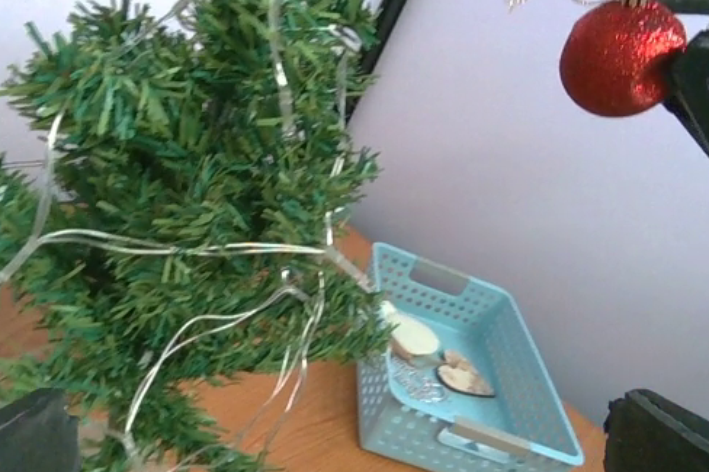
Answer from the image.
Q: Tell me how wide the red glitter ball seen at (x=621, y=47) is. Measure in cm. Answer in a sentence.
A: The red glitter ball seen at (x=621, y=47) is roughly 4.0 centimetres across.
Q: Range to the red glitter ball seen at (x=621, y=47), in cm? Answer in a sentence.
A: Looking through the camera, the red glitter ball seen at (x=621, y=47) is about 22.2 centimetres away.
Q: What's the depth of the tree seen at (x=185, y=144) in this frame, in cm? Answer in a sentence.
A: The tree seen at (x=185, y=144) has a depth from the camera of 24.1 centimetres.
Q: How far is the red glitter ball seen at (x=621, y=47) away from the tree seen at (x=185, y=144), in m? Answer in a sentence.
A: A straight line from the red glitter ball seen at (x=621, y=47) to the tree seen at (x=185, y=144) would be 0.181 metres long.
